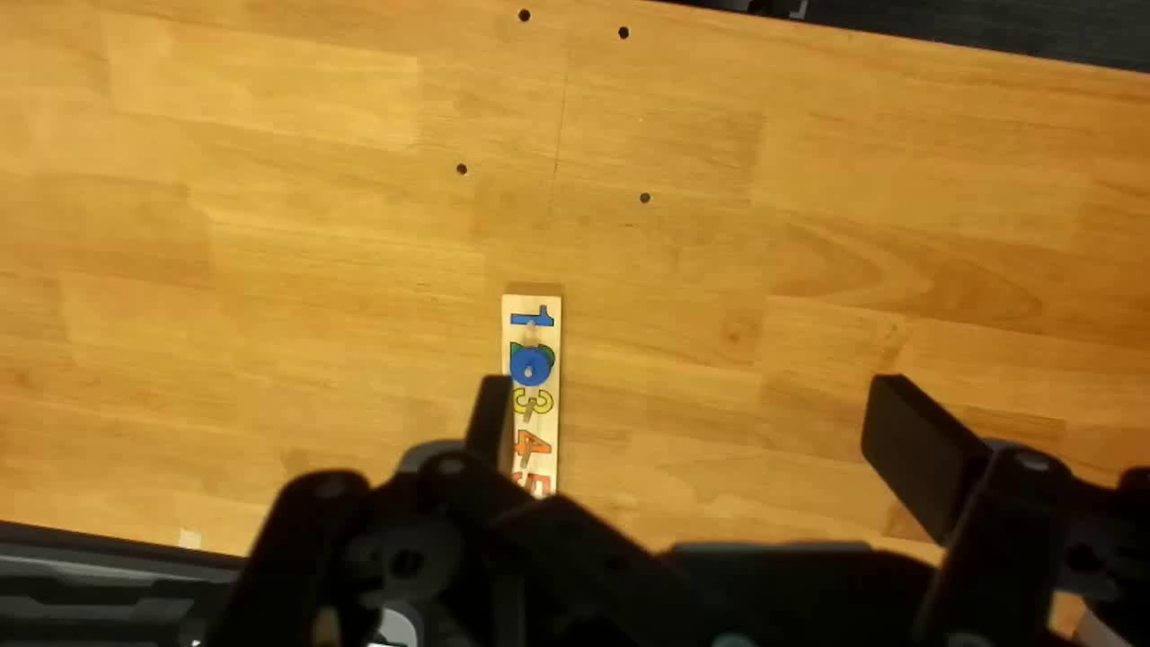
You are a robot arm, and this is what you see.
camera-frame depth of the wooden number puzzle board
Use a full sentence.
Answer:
The depth of the wooden number puzzle board is 60.6 centimeters.
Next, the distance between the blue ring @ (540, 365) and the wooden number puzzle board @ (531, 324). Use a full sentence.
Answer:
The straight-line distance between the blue ring @ (540, 365) and the wooden number puzzle board @ (531, 324) is 3.8 centimeters.
